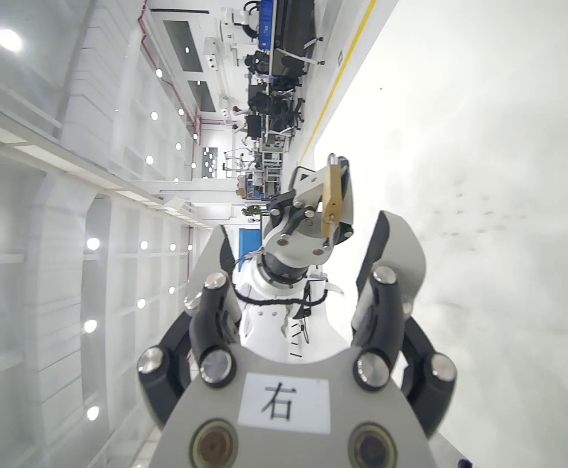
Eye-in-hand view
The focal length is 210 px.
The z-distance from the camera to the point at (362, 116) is 422 millimeters.
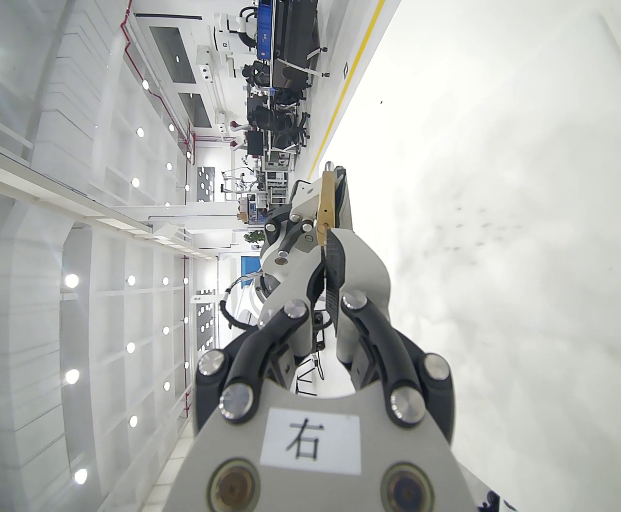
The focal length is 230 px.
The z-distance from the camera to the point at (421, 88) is 276 millimeters.
